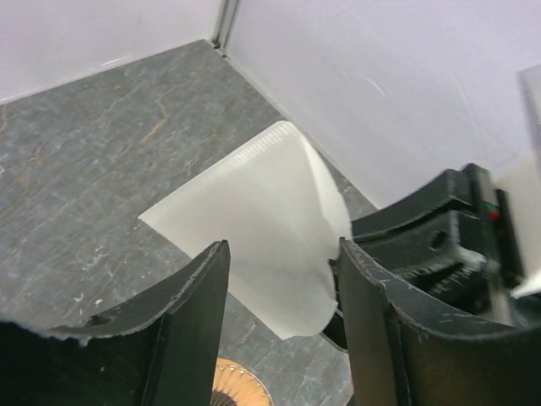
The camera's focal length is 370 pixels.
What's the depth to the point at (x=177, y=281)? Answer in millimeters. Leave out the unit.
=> 102
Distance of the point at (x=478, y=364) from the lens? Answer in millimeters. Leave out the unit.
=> 46
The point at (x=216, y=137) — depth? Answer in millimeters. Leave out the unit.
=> 704
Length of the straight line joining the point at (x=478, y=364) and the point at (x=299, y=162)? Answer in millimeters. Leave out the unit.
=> 99
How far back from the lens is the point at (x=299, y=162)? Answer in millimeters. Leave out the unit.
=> 137
